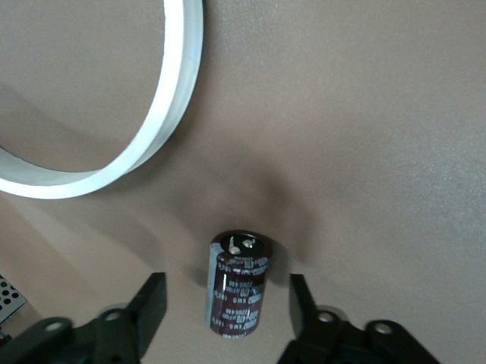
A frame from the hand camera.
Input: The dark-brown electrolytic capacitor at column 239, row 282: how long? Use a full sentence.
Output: Physically, the dark-brown electrolytic capacitor at column 239, row 282 is about 5.3 cm in length.
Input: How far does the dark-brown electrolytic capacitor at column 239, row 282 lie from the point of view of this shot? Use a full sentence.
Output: The dark-brown electrolytic capacitor at column 239, row 282 has a depth from the camera of 13.4 cm.
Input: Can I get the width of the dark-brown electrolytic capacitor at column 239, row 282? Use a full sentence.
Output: The span of the dark-brown electrolytic capacitor at column 239, row 282 from edge to edge is 2.8 cm.
